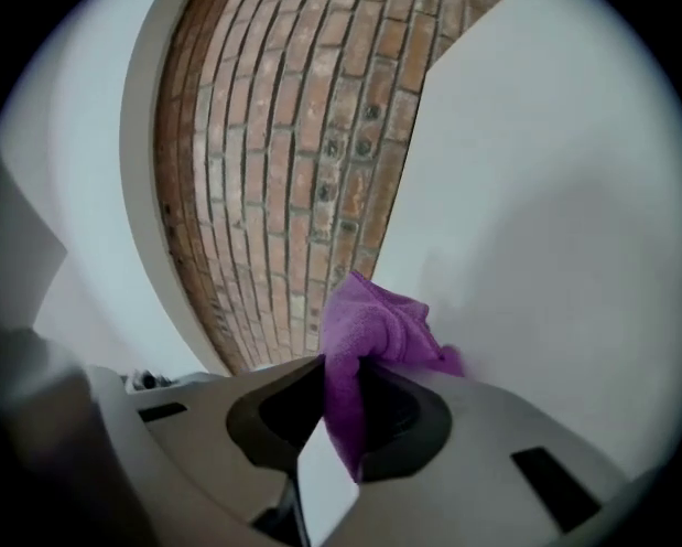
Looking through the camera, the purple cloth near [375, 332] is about 98 mm away.
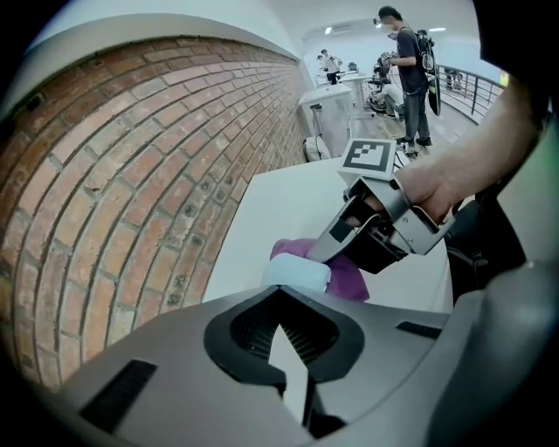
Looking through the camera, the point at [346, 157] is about 146 mm away.
